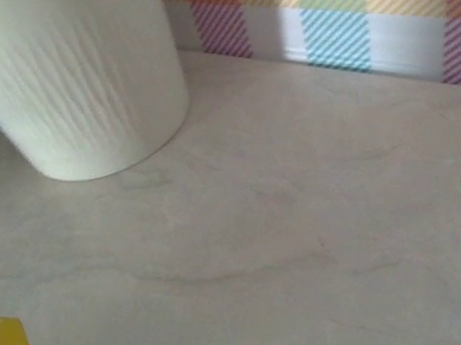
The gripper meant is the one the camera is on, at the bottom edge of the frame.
### How far forward of the tool tip is the bin @ column 58, row 54, along the tool axis?
~0.355 m

### Which side would I find the bin @ column 58, row 54 on relative to my fingers, left or right?
left

